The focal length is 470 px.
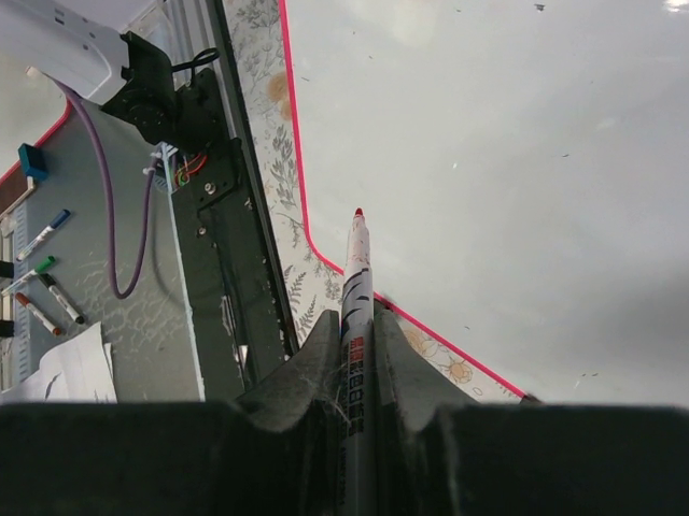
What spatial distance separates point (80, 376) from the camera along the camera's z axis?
642 millimetres

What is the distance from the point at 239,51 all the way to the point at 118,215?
0.954 feet

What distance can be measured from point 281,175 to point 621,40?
1.334 feet

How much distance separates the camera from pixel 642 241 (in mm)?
215

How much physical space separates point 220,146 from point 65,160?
14.75 inches

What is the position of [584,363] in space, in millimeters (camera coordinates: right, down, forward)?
(149, 66, 282)

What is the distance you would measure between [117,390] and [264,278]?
264 mm

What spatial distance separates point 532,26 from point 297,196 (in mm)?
353

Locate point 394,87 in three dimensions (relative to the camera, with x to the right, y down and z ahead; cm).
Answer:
(3.0, -10.3, 28.2)

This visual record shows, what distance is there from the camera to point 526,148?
0.231m

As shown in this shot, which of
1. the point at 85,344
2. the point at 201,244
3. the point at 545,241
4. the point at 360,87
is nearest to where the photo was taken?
the point at 545,241

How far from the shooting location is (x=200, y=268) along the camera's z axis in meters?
0.576

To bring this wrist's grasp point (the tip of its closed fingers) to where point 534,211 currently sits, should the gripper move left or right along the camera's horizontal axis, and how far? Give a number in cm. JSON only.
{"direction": "right", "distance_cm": 9.9}

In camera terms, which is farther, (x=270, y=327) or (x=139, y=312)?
(x=139, y=312)

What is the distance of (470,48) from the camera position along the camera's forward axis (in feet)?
0.744

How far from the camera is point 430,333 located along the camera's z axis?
389 mm

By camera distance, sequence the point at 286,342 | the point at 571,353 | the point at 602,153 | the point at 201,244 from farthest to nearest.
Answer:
the point at 201,244 → the point at 286,342 → the point at 571,353 → the point at 602,153

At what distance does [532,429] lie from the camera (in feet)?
0.118

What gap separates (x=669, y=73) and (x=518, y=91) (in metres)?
0.061

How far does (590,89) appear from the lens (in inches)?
7.76

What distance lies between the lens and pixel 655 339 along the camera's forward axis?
0.783 feet

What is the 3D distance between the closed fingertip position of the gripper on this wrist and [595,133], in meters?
0.144

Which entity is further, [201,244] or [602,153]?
[201,244]

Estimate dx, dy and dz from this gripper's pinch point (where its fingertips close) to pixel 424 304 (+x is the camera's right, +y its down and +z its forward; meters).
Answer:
(0.060, 0.018, 0.223)

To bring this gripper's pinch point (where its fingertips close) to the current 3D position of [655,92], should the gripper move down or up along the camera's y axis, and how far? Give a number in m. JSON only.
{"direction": "up", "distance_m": 0.087}

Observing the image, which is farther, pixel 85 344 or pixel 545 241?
pixel 85 344

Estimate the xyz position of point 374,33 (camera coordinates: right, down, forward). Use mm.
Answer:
(18, -135, 279)
